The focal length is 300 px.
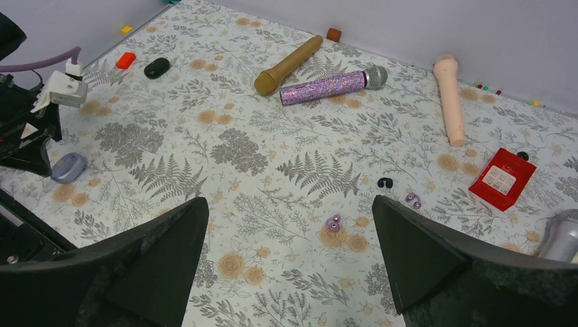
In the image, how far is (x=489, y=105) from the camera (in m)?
0.627

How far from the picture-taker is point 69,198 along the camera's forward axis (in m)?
0.541

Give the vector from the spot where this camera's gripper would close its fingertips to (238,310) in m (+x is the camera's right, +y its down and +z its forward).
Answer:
(-0.077, 0.194, 0.283)

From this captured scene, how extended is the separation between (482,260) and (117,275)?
8.8cm

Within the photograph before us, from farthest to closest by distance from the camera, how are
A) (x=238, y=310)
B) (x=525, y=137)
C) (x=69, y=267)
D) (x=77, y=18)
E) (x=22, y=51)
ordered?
1. (x=77, y=18)
2. (x=22, y=51)
3. (x=525, y=137)
4. (x=238, y=310)
5. (x=69, y=267)

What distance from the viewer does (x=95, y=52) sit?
832 millimetres

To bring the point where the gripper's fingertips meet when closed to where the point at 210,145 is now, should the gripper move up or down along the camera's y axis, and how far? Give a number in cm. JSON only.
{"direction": "up", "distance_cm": 6.2}

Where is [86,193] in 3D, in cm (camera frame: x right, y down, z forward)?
(-38.3, 5.0, 54.6)

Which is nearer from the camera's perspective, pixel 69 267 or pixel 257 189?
pixel 69 267

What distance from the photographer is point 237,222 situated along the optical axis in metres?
0.506

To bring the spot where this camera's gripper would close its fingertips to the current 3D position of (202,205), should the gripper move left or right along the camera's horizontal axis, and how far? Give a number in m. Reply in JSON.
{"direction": "left", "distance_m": 0.042}

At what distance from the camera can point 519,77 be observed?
2.038 feet

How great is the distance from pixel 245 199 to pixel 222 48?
1.448 ft

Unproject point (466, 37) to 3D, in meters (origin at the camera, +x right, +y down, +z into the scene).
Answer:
(0.369, -0.274, 0.615)

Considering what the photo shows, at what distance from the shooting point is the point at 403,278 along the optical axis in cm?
11.2

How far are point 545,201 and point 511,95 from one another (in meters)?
0.275

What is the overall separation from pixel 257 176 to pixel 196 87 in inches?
11.45

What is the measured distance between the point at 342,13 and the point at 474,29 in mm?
292

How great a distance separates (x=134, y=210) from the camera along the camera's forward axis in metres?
0.524

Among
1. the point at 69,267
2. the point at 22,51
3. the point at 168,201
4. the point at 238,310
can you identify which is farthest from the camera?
the point at 22,51

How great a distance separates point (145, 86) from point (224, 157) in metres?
0.299

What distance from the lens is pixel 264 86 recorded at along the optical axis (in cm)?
63.7

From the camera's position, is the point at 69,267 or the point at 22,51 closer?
the point at 69,267

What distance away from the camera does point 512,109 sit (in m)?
0.619

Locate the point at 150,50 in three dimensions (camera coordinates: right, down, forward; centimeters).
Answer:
(-37.1, -30.5, 76.8)

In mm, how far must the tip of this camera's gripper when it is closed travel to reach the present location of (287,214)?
366
